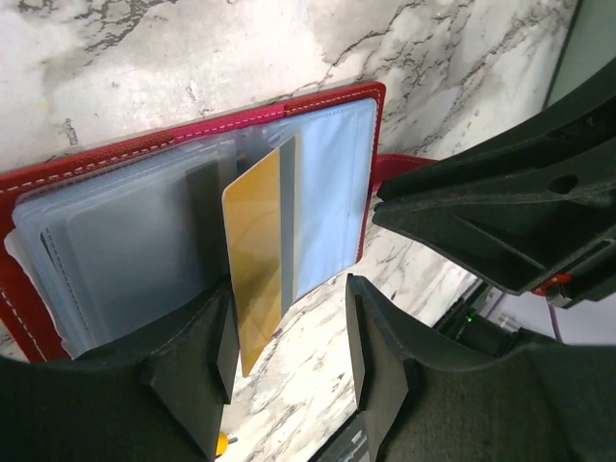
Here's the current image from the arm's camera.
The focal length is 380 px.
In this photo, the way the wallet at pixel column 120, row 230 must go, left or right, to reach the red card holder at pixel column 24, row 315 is left.
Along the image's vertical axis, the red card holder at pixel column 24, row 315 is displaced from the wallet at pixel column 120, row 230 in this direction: down.
